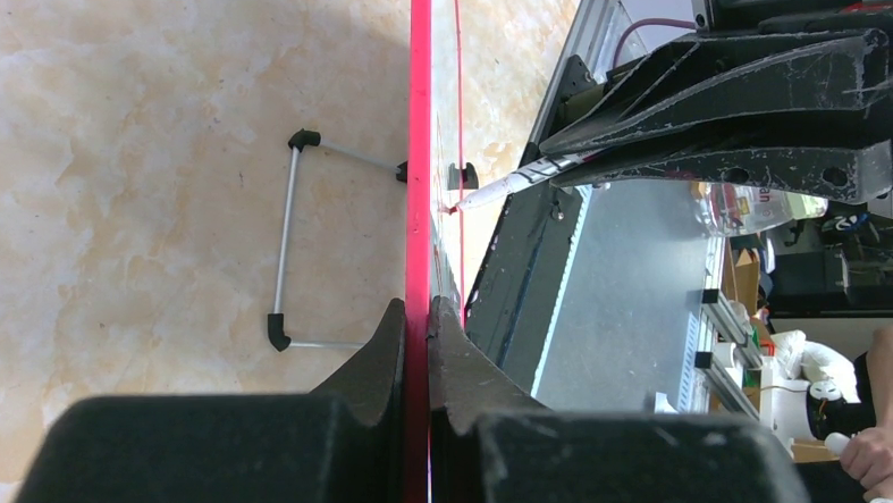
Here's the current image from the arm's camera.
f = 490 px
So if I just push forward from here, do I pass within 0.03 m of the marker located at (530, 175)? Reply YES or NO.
NO
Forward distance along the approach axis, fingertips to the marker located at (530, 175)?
9.8 cm
